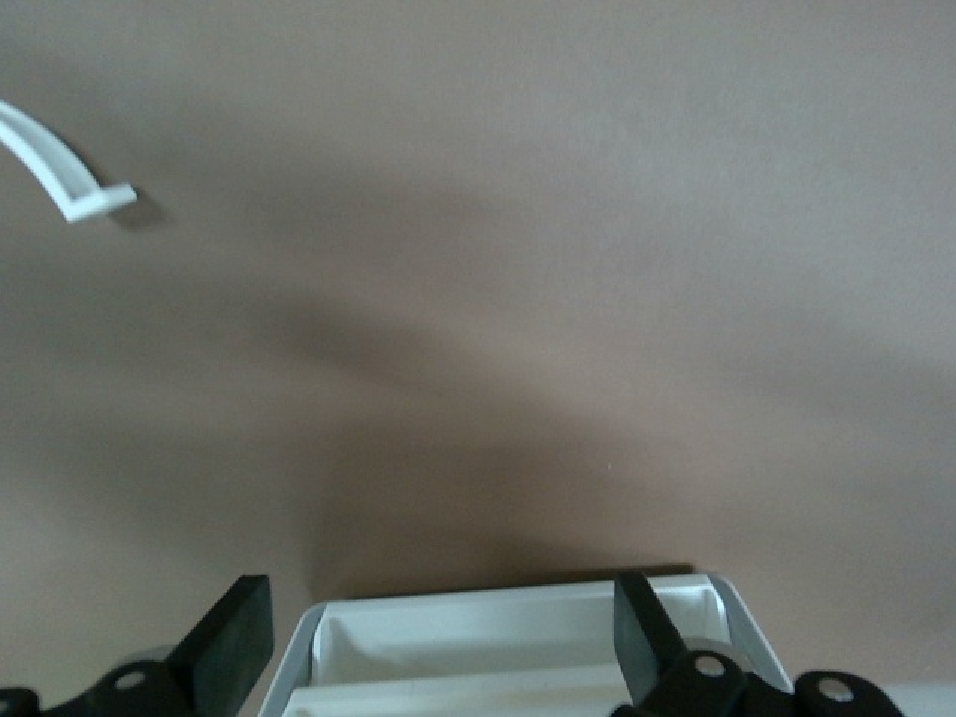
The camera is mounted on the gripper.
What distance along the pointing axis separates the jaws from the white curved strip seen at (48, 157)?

Around 5.1 in to go.

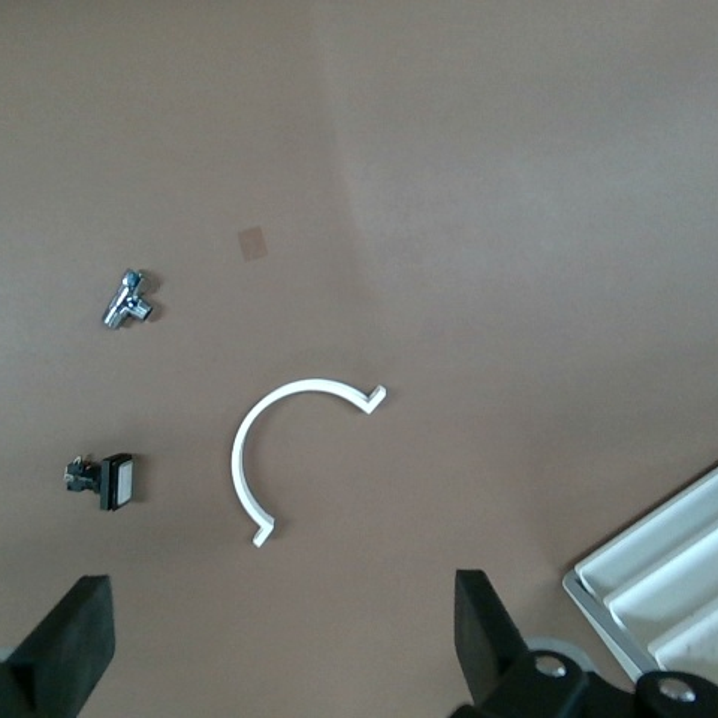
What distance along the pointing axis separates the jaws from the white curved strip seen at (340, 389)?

Around 15.7 in to go.

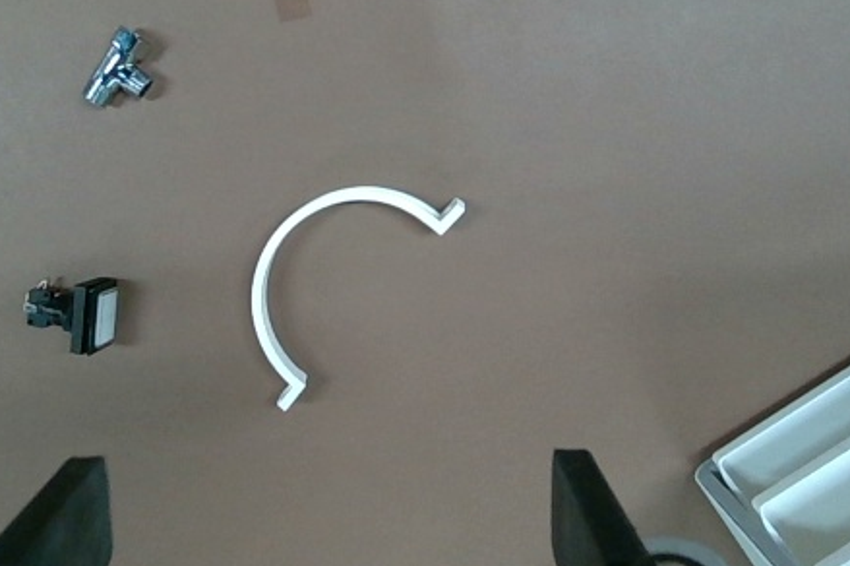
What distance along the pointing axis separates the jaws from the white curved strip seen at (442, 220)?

Around 14.5 in to go.

